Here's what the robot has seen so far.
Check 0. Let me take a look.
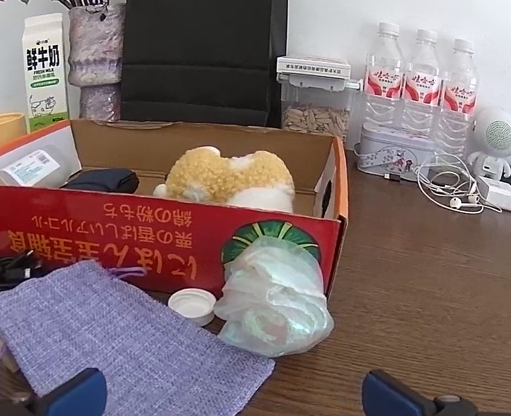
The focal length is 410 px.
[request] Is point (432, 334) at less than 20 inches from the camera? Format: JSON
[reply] {"estimate": true}
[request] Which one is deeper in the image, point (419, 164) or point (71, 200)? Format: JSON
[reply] {"estimate": "point (419, 164)"}
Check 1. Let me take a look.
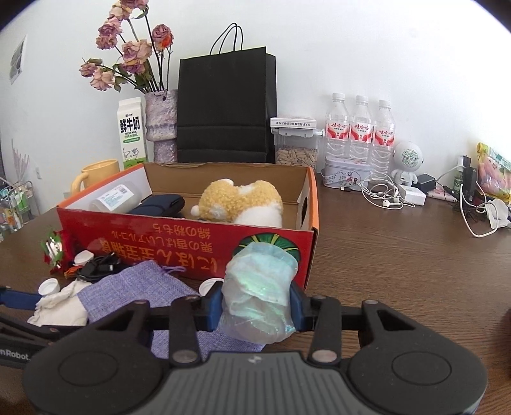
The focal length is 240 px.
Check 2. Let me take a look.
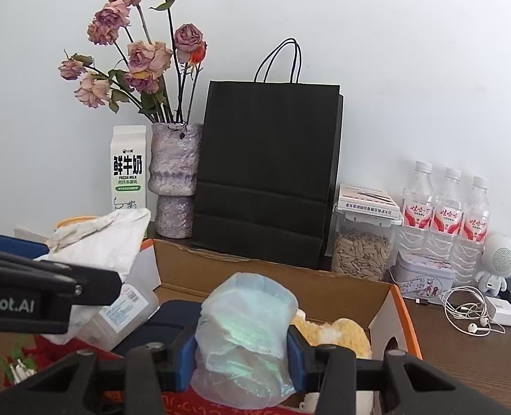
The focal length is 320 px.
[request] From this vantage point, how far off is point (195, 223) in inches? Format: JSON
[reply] {"estimate_in": 24.5}
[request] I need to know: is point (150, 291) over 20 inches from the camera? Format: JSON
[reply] {"estimate": false}
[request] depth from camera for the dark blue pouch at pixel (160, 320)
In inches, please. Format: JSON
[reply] {"estimate_in": 11.4}
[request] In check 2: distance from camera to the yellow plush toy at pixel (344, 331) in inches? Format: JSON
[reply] {"estimate_in": 9.4}
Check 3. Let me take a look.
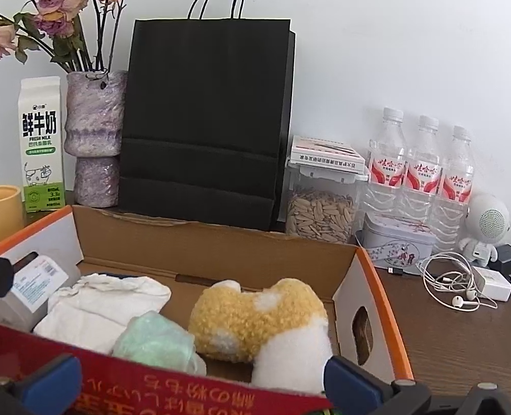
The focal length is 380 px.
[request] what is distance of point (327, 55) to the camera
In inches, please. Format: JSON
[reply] {"estimate_in": 23.4}
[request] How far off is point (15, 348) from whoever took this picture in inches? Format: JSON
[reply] {"estimate_in": 7.1}
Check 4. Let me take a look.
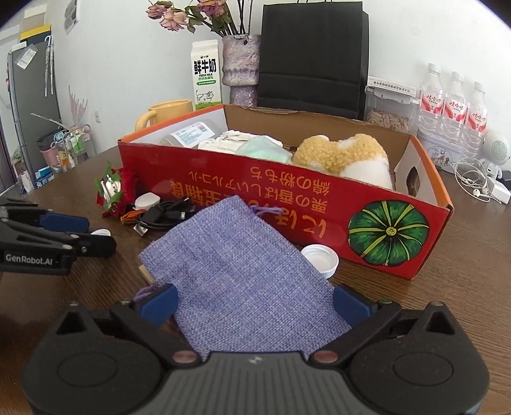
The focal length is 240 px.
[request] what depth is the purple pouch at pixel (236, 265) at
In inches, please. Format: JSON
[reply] {"estimate_in": 5.7}
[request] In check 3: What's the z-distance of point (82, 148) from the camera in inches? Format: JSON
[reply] {"estimate_in": 22.7}
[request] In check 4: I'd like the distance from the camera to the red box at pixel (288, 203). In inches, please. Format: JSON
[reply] {"estimate_in": 6.9}
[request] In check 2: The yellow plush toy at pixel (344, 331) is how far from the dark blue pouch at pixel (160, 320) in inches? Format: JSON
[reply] {"estimate_in": 6.9}
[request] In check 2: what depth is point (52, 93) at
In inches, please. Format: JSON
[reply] {"estimate_in": 34.5}
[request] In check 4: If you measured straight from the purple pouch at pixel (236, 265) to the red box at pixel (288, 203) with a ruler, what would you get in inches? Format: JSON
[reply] {"estimate_in": 2.4}
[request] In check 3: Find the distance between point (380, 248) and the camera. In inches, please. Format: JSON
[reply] {"estimate_in": 20.1}
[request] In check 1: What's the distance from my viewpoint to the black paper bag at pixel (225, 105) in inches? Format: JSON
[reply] {"estimate_in": 20.4}
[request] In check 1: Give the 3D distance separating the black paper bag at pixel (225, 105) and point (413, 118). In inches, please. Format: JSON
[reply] {"estimate_in": 19.6}
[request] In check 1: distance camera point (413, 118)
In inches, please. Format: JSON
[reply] {"estimate_in": 18.9}
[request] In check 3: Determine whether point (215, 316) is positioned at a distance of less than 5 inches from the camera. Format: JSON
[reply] {"estimate": false}
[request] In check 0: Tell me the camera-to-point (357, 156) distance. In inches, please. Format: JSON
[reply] {"estimate_in": 24.5}
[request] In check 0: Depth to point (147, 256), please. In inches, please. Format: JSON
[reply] {"estimate_in": 10.1}
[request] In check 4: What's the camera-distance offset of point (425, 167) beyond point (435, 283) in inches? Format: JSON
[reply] {"estimate_in": 1.6}
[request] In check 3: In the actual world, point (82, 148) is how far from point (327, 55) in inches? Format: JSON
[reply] {"estimate_in": 17.0}
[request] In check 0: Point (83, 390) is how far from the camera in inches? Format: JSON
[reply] {"estimate_in": 3.9}
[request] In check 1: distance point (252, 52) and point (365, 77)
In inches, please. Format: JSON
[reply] {"estimate_in": 11.7}
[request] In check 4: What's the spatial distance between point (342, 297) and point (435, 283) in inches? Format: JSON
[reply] {"estimate_in": 4.5}
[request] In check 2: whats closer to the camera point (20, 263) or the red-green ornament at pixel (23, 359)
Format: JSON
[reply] {"estimate": "point (20, 263)"}
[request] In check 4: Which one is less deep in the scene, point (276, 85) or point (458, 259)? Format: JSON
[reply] {"estimate": "point (458, 259)"}
